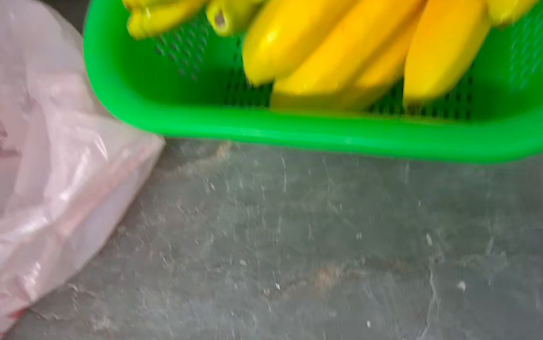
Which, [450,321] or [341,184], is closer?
[450,321]

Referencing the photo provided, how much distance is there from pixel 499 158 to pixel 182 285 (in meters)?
0.20

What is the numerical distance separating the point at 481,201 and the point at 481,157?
0.09 metres

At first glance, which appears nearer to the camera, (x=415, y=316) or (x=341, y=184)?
(x=415, y=316)

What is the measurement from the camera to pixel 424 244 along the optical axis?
259 millimetres

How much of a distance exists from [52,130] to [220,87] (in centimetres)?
12.3

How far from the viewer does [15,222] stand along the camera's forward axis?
0.24 meters

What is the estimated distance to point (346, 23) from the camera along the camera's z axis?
236 mm

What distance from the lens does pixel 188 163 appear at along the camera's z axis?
0.32 meters

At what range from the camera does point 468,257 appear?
0.823ft

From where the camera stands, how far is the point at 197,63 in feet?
1.05

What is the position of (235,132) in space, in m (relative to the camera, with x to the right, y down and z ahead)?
(-0.017, -0.016, 0.206)

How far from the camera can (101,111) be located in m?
0.25

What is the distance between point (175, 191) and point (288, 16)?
14.9 cm

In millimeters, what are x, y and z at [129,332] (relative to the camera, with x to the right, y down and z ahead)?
(-96, 103, 286)

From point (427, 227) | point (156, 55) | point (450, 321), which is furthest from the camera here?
point (156, 55)

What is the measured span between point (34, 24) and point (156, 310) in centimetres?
21.7

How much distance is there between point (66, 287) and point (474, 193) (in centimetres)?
28.5

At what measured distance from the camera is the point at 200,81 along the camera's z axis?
32.0 cm

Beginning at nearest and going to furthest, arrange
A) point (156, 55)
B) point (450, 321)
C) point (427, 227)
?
point (450, 321)
point (427, 227)
point (156, 55)

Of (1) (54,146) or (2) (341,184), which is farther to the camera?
(2) (341,184)

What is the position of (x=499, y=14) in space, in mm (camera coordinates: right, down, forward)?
(111, -70, 211)

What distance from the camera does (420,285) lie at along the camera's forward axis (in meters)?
0.25
